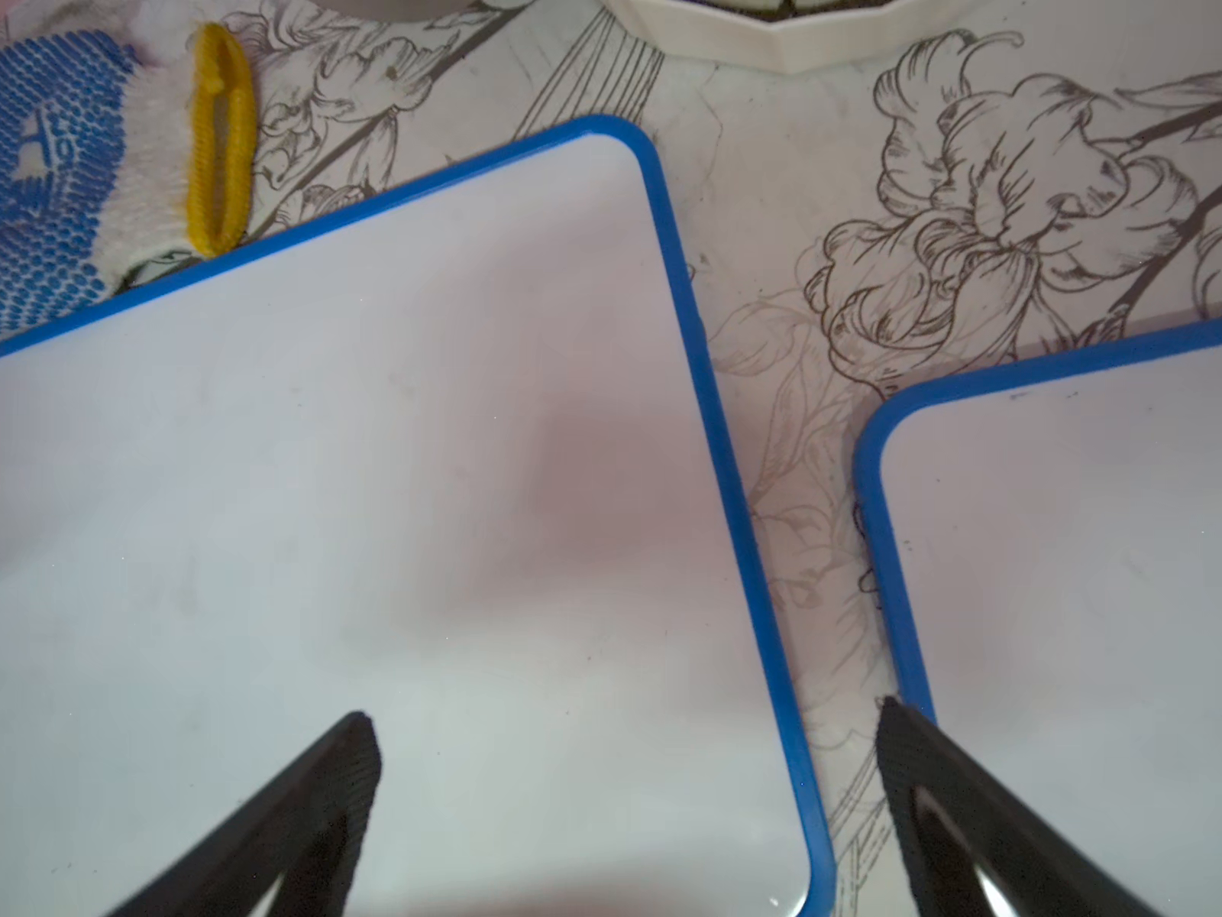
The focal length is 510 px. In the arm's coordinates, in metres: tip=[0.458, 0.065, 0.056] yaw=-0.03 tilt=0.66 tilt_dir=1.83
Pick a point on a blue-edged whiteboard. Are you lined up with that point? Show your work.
Blue-edged whiteboard: at (358, 479)
Spot straight below the gripper: (665, 684)
Offset right in the picture ≈ -0.095 m
Offset up in the picture ≈ 0.051 m
Picture right, in the arm's axes = (cos(yaw), sin(yaw)) = (cos(-0.03), sin(-0.03)) = (1.000, -0.030)
Picture up, in the arm's axes = (-sin(yaw), cos(yaw)) = (0.030, 1.000)
Move = offset right × picture right + offset up × picture up = -0.095 × (1.000, -0.030) + 0.051 × (0.030, 1.000) = (-0.093, 0.054) m
Goal = tip + move = (0.458, 0.065) + (-0.093, 0.054) = (0.365, 0.119) m
Distance to move = √((-0.093)² + 0.054²) = 0.108 m
Lined up (within 0.02 m)? 0.108 ≥ 0.02, so no
